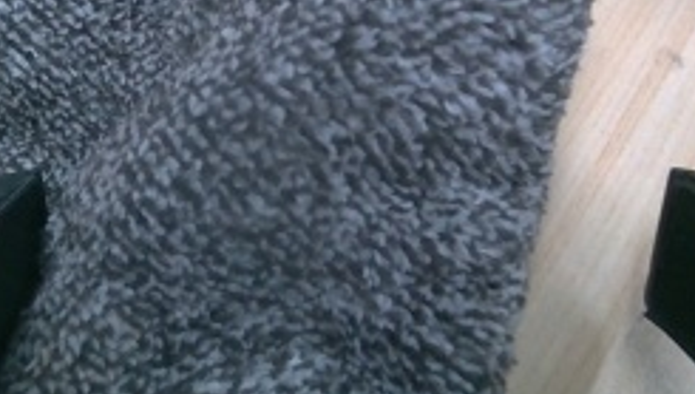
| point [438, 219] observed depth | 61 mm |
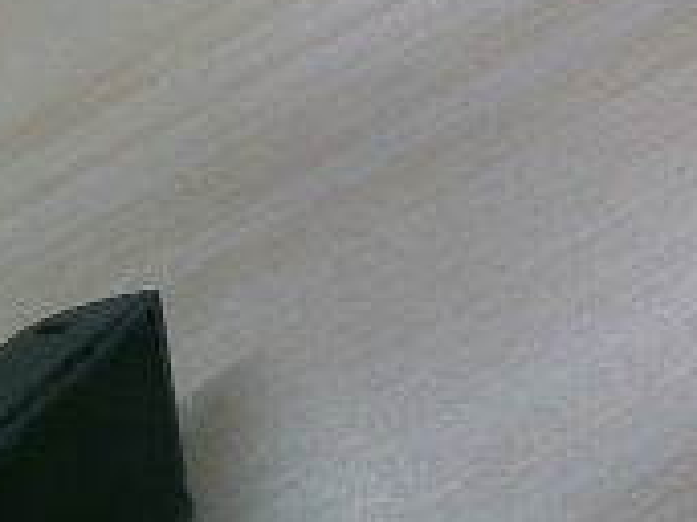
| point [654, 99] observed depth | 117 mm |
